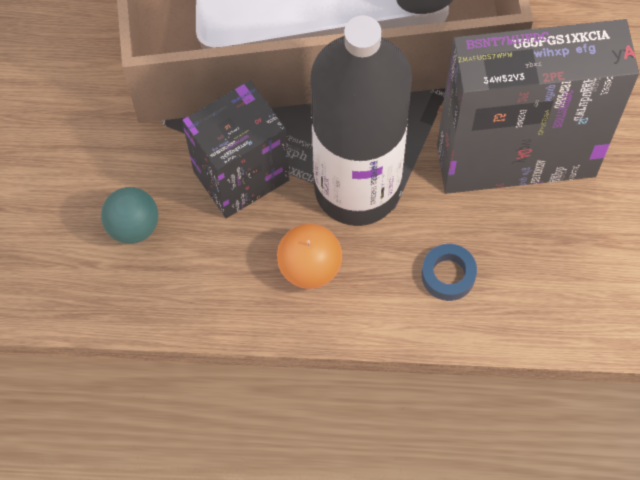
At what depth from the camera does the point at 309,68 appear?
1.406 m

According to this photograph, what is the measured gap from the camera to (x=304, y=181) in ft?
4.735

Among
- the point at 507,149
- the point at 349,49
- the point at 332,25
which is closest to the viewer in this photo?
the point at 349,49

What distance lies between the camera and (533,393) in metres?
1.995

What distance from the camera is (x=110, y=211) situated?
4.518 feet

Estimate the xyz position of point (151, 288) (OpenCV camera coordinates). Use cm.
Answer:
(-16.7, 4.8, 140.2)

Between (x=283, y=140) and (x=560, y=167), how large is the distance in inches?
11.06

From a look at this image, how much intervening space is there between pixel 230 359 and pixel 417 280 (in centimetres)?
20.1

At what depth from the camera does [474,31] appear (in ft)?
4.519

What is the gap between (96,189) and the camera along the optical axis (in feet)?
4.732

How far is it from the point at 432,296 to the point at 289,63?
0.270m

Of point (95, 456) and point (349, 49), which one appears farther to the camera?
point (95, 456)

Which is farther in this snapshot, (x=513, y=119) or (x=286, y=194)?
(x=286, y=194)

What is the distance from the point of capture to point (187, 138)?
136.6 cm

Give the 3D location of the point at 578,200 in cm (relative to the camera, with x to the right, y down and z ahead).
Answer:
(26.2, -4.0, 143.2)

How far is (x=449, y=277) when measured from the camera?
55.24 inches

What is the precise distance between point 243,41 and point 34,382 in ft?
2.554

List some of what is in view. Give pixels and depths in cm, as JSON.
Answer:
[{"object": "box", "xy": [533, 104], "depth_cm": 126.8}]
